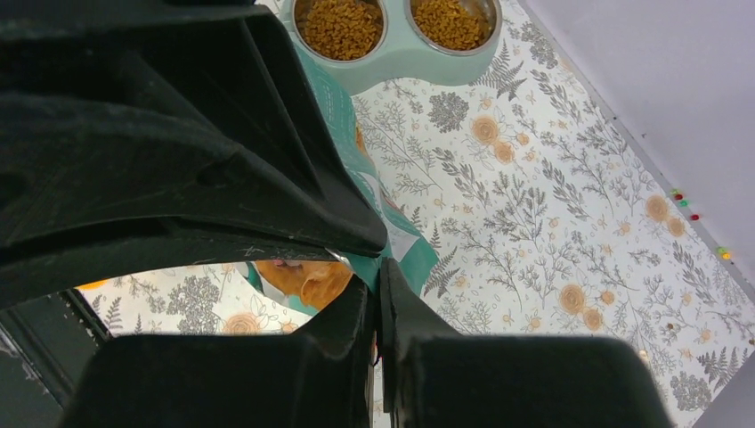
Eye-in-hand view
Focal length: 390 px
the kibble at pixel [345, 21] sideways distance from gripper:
4.6 centimeters left
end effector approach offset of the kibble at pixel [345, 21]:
42.5 centimeters
